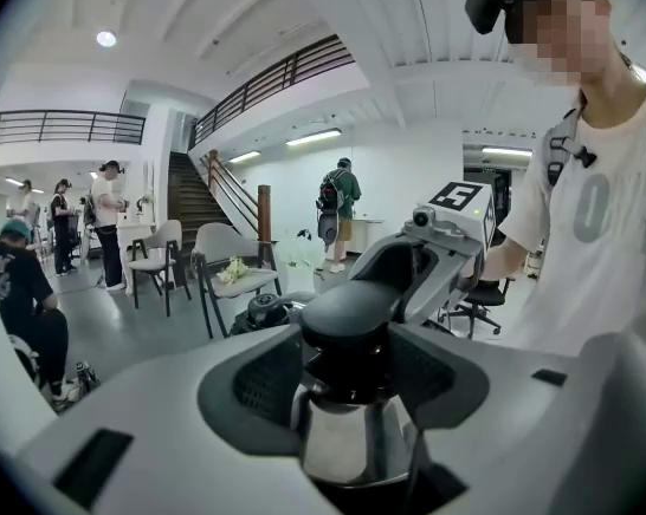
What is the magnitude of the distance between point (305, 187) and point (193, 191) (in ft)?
8.007

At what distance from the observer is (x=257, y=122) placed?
8.286ft

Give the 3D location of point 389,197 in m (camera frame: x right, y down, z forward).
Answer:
(1.145, -1.025, 2.828)

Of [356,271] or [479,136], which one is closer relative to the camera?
[356,271]

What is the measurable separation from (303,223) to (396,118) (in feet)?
8.957

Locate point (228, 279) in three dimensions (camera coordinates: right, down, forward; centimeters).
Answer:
(-52.7, 12.8, 96.1)

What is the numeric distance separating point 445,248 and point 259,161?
16.812 feet

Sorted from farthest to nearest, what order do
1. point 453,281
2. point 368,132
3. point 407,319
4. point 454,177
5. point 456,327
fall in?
point 368,132, point 454,177, point 456,327, point 453,281, point 407,319

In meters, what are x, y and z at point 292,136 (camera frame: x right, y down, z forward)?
(-0.713, -2.629, 3.394)

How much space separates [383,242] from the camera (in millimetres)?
212

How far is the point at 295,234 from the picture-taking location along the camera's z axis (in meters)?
4.084

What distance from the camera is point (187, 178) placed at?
3.373 m

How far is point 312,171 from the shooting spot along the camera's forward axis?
137.85 inches

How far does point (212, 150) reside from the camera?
3494mm

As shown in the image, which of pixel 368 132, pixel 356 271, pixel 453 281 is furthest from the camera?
pixel 368 132

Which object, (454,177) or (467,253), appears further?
(454,177)

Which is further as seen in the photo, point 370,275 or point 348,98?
point 348,98

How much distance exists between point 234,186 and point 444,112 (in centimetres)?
408.4

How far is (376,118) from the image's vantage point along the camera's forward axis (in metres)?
2.514

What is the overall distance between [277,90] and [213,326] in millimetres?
3550

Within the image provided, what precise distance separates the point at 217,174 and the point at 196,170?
0.864 m

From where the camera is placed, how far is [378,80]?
1.349 metres

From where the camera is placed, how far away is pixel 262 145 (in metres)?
3.903
